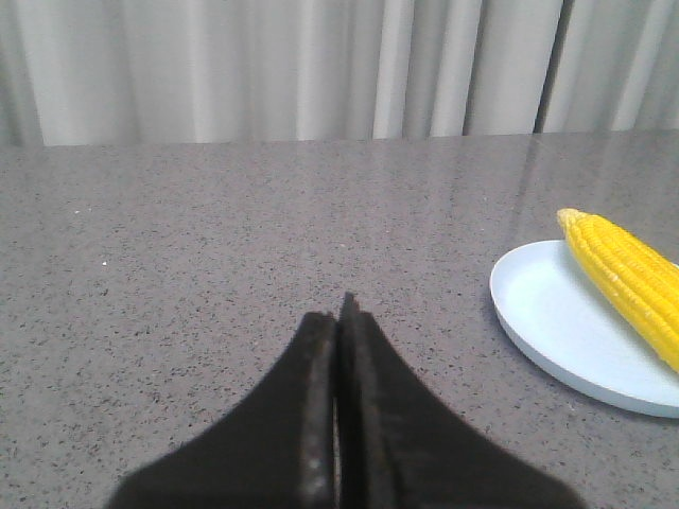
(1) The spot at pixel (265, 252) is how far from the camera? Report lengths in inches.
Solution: Approximately 17.7 in.
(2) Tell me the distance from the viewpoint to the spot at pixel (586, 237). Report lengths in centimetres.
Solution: The camera is 40.9 cm from the spot at pixel (586, 237).
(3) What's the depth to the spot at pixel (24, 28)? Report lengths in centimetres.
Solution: 58.4 cm, roughly.
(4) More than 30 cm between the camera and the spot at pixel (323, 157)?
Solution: Yep.
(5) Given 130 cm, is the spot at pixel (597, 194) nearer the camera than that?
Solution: Yep.
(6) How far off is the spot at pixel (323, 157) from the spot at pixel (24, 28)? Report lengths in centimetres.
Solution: Close to 36.3 cm.
